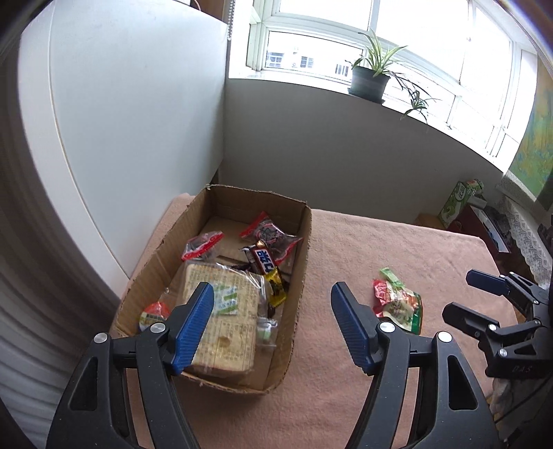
the spot at (298,306) depth value (cm):
18.9
the spot at (113,106) depth value (cm):
16.1
the spot at (411,196) depth value (cm):
82.6
the spot at (234,152) depth value (cm):
74.9
